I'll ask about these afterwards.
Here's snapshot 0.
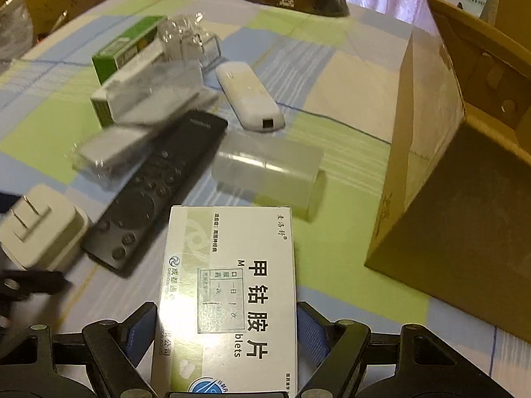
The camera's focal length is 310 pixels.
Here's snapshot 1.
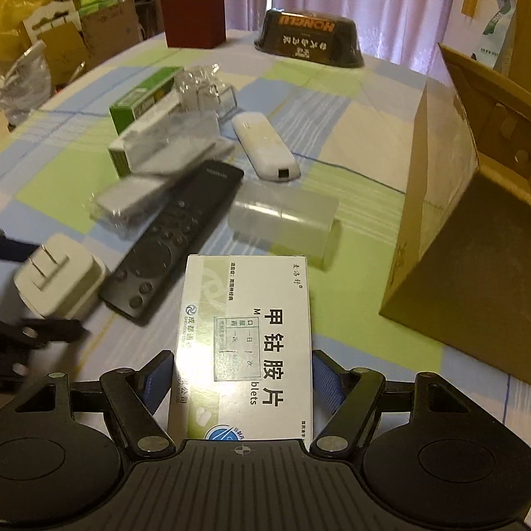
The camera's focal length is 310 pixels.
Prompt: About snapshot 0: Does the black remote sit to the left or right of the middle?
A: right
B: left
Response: B

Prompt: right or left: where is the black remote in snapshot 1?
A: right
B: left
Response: B

